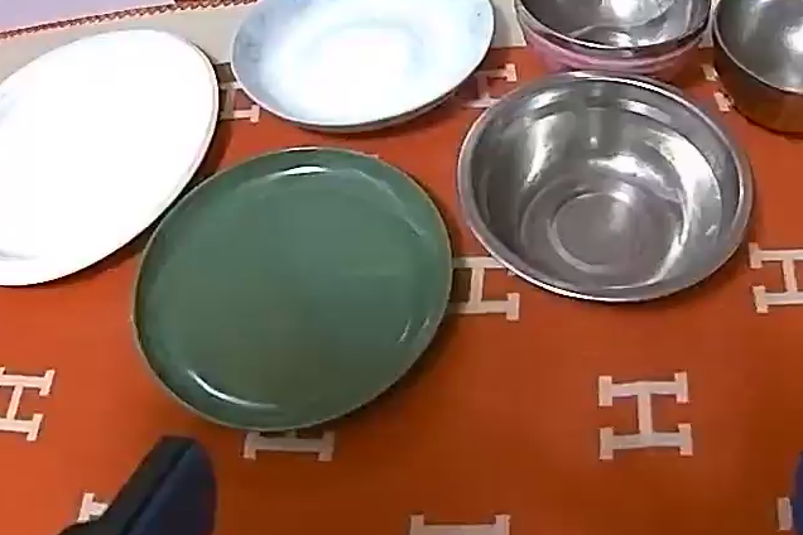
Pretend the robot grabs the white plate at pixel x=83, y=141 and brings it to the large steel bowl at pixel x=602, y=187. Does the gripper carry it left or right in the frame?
Right.
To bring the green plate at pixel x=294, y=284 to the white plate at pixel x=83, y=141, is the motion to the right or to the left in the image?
Left.
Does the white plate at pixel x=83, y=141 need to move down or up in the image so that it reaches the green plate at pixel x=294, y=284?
Down.
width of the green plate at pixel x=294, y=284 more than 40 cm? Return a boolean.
False
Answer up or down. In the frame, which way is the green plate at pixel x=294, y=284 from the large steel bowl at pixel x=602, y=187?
Down.
